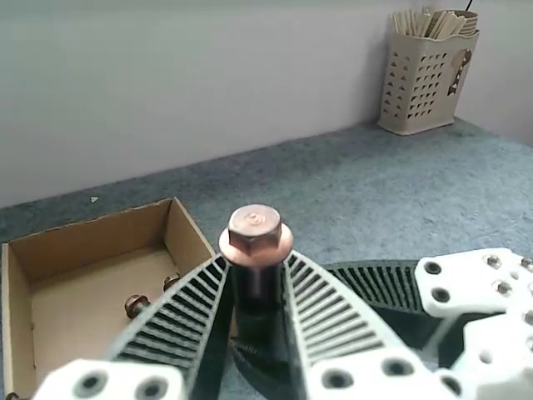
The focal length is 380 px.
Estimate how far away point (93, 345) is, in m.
0.295
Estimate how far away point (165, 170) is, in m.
0.531
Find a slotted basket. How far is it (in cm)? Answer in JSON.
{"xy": [424, 79], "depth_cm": 59.7}
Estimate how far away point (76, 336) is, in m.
0.302
